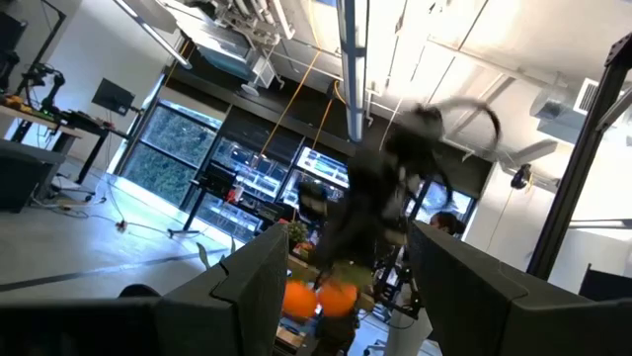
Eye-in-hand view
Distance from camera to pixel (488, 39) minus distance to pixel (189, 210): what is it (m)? Roughly -1.9 metres.
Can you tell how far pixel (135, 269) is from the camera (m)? Roughly 2.7 metres.
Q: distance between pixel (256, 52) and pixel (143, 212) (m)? Roughly 2.7 metres.
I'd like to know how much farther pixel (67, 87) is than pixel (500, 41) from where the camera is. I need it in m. Roughly 1.0 metres.
